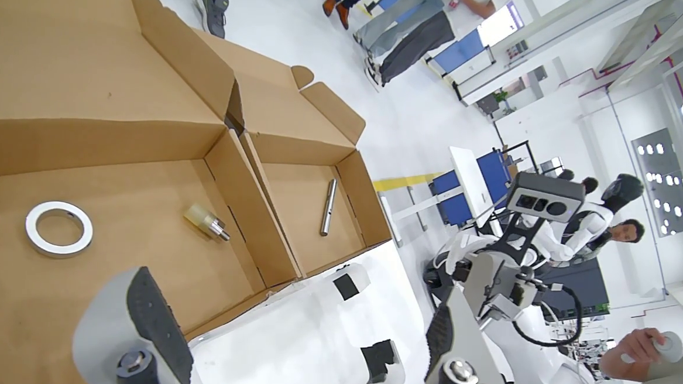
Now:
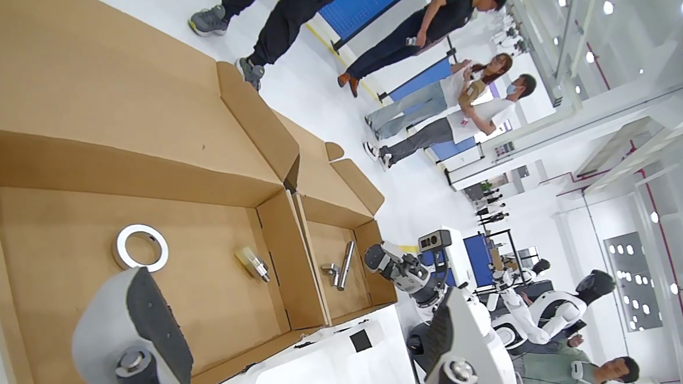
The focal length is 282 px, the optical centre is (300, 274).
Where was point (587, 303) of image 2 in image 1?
[614, 211]
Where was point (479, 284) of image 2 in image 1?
[496, 206]
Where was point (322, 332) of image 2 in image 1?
[296, 285]
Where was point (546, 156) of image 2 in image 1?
[564, 52]
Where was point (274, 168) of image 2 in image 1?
[211, 106]
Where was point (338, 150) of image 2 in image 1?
[307, 74]
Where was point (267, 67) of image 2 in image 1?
out of view
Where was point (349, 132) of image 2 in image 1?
[337, 56]
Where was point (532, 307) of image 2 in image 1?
[555, 223]
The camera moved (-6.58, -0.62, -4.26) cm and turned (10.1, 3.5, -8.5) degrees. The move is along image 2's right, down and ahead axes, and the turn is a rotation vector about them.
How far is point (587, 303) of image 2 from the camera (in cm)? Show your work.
Same point in image 1: (614, 211)
Lens distortion: too large to triangulate
Estimated depth ≈ 170.3 cm
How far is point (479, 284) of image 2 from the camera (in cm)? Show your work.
Same point in image 1: (496, 206)
Lens distortion: small
Corrected for the turn = (496, 206) rotated by (-10.1, -3.5, 8.5) degrees = (472, 285)
Shift in x = 472 − 479 = -7 px, too small to triangulate
Estimated depth ≈ 259.2 cm
